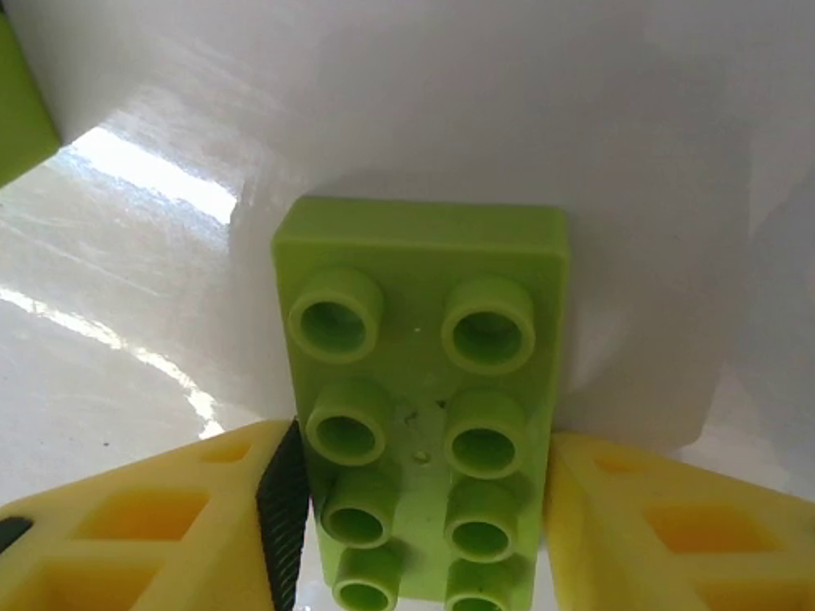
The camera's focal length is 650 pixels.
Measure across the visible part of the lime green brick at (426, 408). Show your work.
Physical span ≈ 3.1 cm
Opposite edges: (296, 403), (550, 414)
Span in pixels = √((550 - 296)² + (414 - 403)²) = 254 px
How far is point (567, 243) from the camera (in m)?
0.067
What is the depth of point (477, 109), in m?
0.067
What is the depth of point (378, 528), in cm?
8.7
